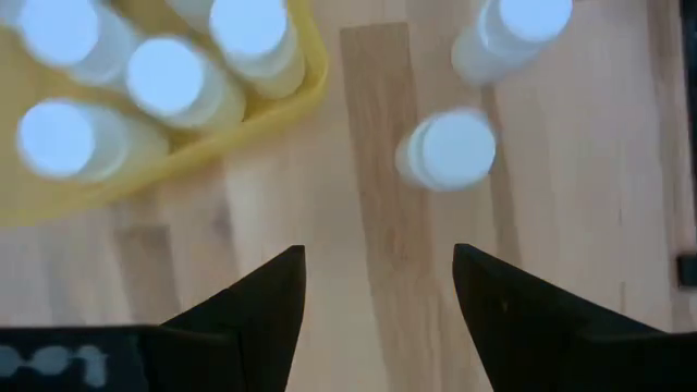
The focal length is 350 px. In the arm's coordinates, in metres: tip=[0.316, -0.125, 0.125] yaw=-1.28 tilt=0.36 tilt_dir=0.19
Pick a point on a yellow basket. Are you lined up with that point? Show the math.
Yellow basket: at (37, 199)
Where the gripper would land: (360, 230)
Gap right in the picture ≈ -0.217 m
Gap up in the picture ≈ 0.023 m
Picture right, in the arm's axes = (cos(yaw), sin(yaw)) = (cos(-1.28), sin(-1.28)) = (0.287, -0.958)
Picture up, in the arm's axes = (-sin(yaw), cos(yaw)) = (0.958, 0.287)
Move = gap right × picture right + gap up × picture up = -0.217 × (0.287, -0.958) + 0.023 × (0.958, 0.287) = (-0.040, 0.214) m
Target = tip + move = (0.316, -0.125) + (-0.040, 0.214) = (0.276, 0.089) m
Distance to move = √((-0.040)² + 0.214²) = 0.218 m
Lined up (within 0.02 m)? 0.218 ≥ 0.02, so no
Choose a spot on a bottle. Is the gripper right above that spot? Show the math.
Bottle: at (253, 27)
Where the gripper would land: (360, 230)
Gap right in the picture ≈ -0.053 m
Gap up in the picture ≈ 0.101 m
Picture right, in the arm's axes = (cos(yaw), sin(yaw)) = (cos(-1.28), sin(-1.28)) = (0.287, -0.958)
Picture up, in the arm's axes = (-sin(yaw), cos(yaw)) = (0.958, 0.287)
Move = gap right × picture right + gap up × picture up = -0.053 × (0.287, -0.958) + 0.101 × (0.958, 0.287) = (0.082, 0.080) m
Target = tip + move = (0.316, -0.125) + (0.082, 0.080) = (0.398, -0.045) m
Distance to move = √(0.082² + 0.080²) = 0.115 m
Lined up (within 0.02 m)? 0.115 ≥ 0.02, so no
